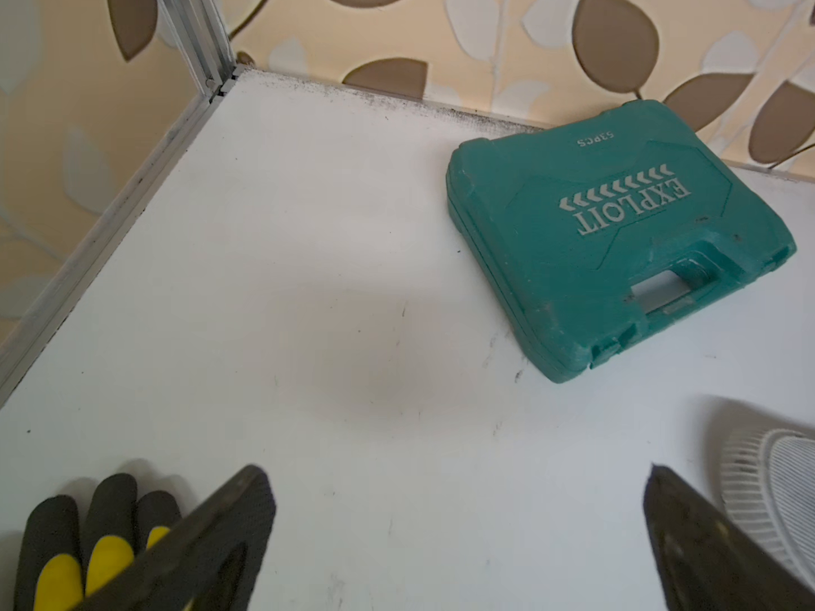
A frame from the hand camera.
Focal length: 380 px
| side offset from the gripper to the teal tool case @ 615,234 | right by 11.8 cm |
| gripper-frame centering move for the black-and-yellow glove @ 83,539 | left by 18.6 cm, down by 10.7 cm |
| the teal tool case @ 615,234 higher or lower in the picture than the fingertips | higher |
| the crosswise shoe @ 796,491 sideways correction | right by 19.6 cm |
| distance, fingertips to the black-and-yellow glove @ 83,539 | 22.0 cm |
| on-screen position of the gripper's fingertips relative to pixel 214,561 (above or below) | above |
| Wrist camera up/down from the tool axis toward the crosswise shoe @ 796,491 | down |
